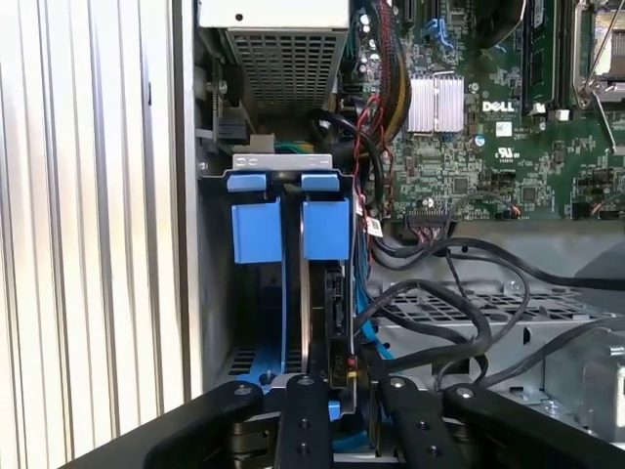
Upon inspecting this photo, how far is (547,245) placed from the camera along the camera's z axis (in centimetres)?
33.2

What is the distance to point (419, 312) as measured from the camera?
259 mm

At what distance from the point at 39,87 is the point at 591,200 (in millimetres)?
462

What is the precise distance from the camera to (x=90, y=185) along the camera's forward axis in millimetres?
314

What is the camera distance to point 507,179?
313 mm

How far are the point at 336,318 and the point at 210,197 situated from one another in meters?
0.080

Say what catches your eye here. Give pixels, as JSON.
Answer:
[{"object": "black disk wire connector", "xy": [353, 367]}]

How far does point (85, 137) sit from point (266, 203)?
0.228m

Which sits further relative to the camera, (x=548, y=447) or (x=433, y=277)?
(x=433, y=277)

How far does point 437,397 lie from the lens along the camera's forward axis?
0.106 metres

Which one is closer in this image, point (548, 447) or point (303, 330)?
point (548, 447)

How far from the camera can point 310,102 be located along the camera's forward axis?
0.260 m

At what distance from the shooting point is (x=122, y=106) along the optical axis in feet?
1.026

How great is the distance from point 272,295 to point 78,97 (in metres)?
0.225

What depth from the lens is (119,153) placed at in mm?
315

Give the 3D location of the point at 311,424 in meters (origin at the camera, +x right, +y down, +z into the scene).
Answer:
(0.000, 0.044, 0.092)

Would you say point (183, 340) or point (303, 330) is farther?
point (183, 340)

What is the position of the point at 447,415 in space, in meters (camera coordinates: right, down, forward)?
(0.037, 0.048, 0.104)
